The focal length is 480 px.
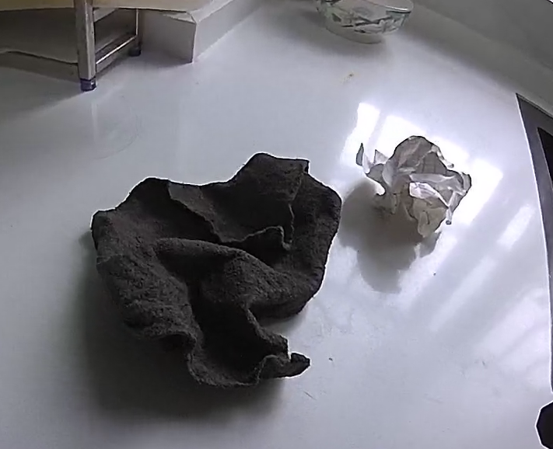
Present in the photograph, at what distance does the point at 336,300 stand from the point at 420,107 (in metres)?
0.262

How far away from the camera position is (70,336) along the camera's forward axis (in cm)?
19.5

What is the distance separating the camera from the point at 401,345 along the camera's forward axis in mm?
238

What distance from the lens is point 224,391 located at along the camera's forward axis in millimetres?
196

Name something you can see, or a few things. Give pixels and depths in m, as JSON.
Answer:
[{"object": "dark grey rag", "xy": [218, 264], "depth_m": 0.215}]

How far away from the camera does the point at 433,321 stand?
0.255 m

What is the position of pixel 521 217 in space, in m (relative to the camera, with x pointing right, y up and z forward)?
(0.203, 0.016, 0.357)

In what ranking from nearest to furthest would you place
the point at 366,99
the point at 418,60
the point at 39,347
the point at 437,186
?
1. the point at 39,347
2. the point at 437,186
3. the point at 366,99
4. the point at 418,60

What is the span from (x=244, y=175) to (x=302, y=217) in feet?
0.130

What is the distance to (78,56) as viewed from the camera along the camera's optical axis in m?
0.313

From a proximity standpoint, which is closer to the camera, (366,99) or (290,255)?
(290,255)

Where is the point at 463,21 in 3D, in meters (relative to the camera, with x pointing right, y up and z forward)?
(0.265, 0.284, 0.577)

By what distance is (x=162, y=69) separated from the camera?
14.68 inches

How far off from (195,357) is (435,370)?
128 millimetres

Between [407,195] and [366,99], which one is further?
[366,99]

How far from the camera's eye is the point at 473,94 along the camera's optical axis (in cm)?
50.2

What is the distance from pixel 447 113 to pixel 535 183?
107 mm

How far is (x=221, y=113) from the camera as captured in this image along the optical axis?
0.341 m
